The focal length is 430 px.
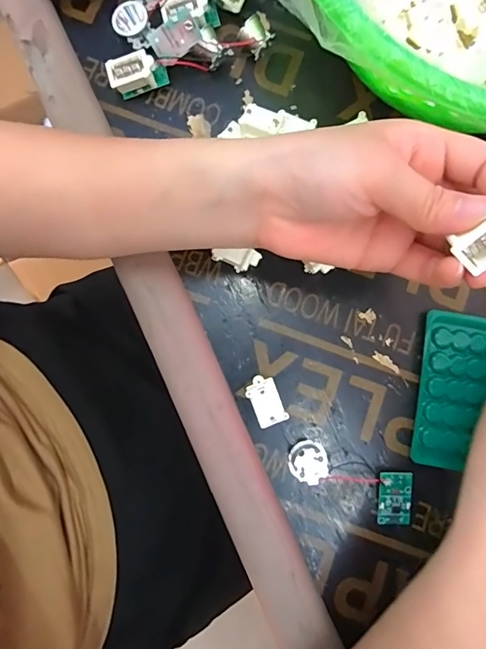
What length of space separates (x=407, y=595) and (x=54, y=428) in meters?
0.25

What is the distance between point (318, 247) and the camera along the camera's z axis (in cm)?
20.3

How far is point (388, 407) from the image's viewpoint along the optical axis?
26.6 cm

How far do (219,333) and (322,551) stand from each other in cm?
14.5

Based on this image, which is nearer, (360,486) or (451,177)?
(451,177)

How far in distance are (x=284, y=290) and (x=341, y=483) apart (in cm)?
12.4

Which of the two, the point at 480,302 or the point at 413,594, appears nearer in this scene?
the point at 413,594

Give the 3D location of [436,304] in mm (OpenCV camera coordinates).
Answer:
(126, -13, 268)

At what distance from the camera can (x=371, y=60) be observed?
182 mm

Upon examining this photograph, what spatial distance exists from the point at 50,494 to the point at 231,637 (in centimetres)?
88.6

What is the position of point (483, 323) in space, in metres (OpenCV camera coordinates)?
(0.155, -0.001, 0.262)

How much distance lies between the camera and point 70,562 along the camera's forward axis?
0.964ft

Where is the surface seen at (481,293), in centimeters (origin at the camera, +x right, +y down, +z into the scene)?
(15.9, -2.0, 27.0)

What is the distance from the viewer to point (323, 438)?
0.27 meters

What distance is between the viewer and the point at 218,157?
19.3 centimetres

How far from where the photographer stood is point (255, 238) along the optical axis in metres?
0.21

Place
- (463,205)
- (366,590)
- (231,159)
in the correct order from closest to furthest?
(463,205)
(231,159)
(366,590)

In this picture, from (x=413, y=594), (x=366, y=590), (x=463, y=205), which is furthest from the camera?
(x=366, y=590)

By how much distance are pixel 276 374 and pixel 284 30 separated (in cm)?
23.4

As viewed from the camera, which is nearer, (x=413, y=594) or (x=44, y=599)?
(x=413, y=594)

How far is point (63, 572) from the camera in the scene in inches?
11.35

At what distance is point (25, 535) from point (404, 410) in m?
0.24

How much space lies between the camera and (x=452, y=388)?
26.3cm
